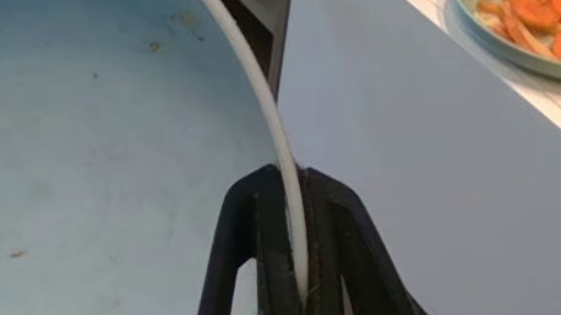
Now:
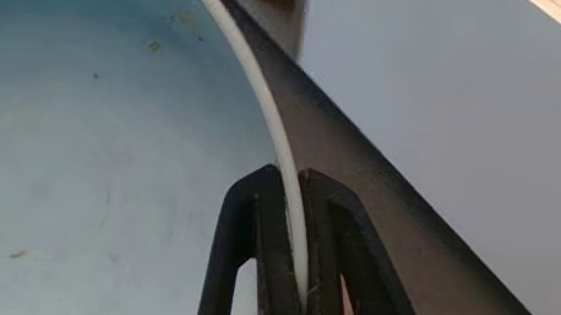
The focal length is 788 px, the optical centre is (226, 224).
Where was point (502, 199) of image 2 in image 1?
[500, 313]
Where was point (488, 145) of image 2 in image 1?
[483, 254]
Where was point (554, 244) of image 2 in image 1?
out of view
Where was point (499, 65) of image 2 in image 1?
[496, 171]
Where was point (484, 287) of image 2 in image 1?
out of view
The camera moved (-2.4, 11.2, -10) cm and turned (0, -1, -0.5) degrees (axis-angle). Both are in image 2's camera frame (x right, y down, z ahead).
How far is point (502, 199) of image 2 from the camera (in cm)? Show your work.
In image 1: (500, 313)
Lens distortion: small
With the camera's turn undone = (500, 313) rotated by (0, 1, 0.5) degrees = (515, 316)
Disparity in y = 316 - 199 = 117 px
Pixels from centre = 316 - 224 = 92 px
Depth = (focal length × move down - pixels from centre × move ahead) / disparity = (788 × 11.2 - 92 × (-10)) / 117 = (8825.6 - (-920)) / 117 = 9745.6 / 117 = 83.3 cm
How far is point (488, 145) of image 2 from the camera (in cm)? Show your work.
In image 1: (483, 254)
Lens distortion: small
With the camera's turn undone = (483, 254) rotated by (0, 1, 0.5) degrees = (498, 256)
Disparity in y = 256 - 145 = 111 px
Pixels from centre = 256 - 224 = 32 px
Depth = (focal length × move down - pixels from centre × move ahead) / disparity = (788 × 11.2 - 32 × (-10)) / 111 = (8825.6 - (-320)) / 111 = 9145.6 / 111 = 82.4 cm
